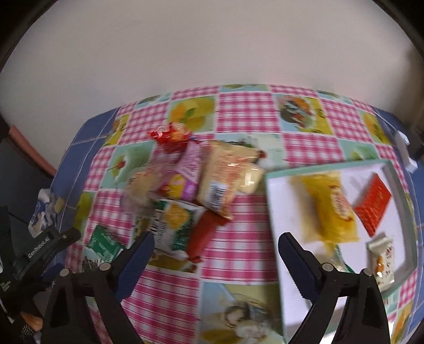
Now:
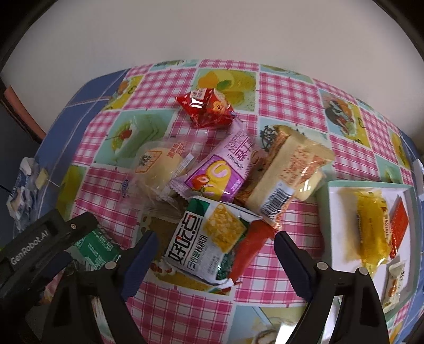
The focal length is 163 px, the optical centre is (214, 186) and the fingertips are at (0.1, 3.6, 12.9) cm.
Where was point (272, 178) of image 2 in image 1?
[207, 179]
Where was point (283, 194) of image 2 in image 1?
[217, 189]
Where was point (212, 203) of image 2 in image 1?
[169, 202]
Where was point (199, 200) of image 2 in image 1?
[163, 201]
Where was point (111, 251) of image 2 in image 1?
[115, 245]
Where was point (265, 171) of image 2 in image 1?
[203, 176]
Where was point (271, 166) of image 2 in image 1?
[206, 171]
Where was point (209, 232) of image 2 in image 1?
[167, 219]
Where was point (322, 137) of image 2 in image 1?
[275, 137]
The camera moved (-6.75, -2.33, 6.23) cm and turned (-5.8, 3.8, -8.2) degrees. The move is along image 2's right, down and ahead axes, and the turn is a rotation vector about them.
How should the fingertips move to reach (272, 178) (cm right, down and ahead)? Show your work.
In image 1: (207, 179)
Lens distortion: small
Corrected for the turn = (207, 179) rotated by (5.8, -3.8, 8.2) degrees = (198, 161)
Parallax in x = 198 - 272 = -74 px
Pixels from centre = 198 - 214 = -16 px
Depth = (focal length · move right - pixels from centre · move ahead) / parallax = (163 · (-6.75) - (-16) · 6.23) / (-74) = (-1100.25 - (-99.68)) / (-74) = -1000.57 / (-74) = 13.5 cm
Right of the camera ≈ 5.0 cm
Down from the camera ≈ -0.7 cm
From the fingertips = (right, down, depth) - fingertips = (5.0, -0.7, 13.5) - (0.1, 3.6, 12.9) = (4.9, -4.3, 0.6) cm
Is that point where the fingertips would close? no
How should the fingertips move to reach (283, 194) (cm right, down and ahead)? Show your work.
In image 1: (217, 189)
Lens distortion: small
Corrected for the turn = (217, 189) rotated by (5.8, -3.8, 8.2) degrees = (207, 172)
Parallax in x = 207 - 283 = -76 px
Pixels from centre = 207 - 214 = -7 px
Depth = (focal length · move right - pixels from centre · move ahead) / parallax = (163 · (-6.75) - (-7) · 6.23) / (-76) = (-1100.25 - (-43.61)) / (-76) = -1056.64 / (-76) = 13.9 cm
Right of the camera ≈ 6.3 cm
Down from the camera ≈ 0.7 cm
From the fingertips = (right, down, depth) - fingertips = (6.3, 0.7, 13.9) - (0.1, 3.6, 12.9) = (6.2, -2.9, 1.0) cm
Is that point where the fingertips would close? no
